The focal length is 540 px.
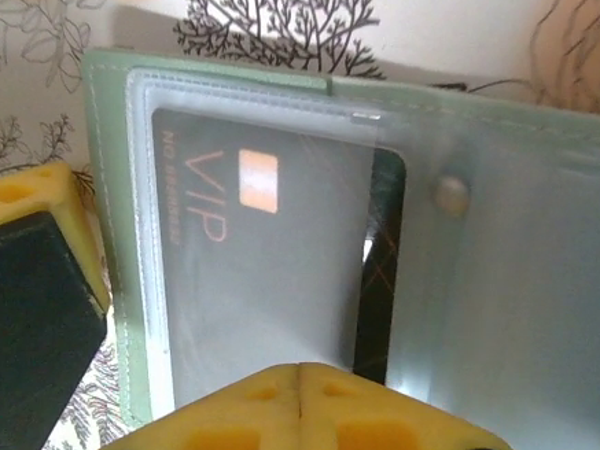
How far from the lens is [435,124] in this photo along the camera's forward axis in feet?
0.263

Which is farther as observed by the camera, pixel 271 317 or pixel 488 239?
pixel 271 317

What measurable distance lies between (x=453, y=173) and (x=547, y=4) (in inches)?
1.05

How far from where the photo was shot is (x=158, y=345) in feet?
0.437

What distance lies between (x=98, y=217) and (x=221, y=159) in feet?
0.140

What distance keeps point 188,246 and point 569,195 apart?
0.245ft

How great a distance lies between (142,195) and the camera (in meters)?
0.117

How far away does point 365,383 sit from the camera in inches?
3.26

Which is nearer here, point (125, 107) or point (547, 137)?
point (547, 137)

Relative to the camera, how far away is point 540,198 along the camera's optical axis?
0.076 m

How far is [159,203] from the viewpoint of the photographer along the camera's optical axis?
11.6 centimetres

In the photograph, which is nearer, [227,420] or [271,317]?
[227,420]

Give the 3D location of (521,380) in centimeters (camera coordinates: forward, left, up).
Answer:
(8.8, -3.5, -2.5)

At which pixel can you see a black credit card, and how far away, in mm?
(249,254), 108 mm

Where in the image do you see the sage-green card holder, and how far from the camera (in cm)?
(106, 150), 11.7 cm

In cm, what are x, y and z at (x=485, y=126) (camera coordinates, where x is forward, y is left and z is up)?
(7.7, -2.7, 1.4)

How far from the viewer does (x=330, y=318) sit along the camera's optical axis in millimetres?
103

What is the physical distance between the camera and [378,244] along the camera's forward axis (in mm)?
92

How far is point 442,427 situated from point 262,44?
7.1cm
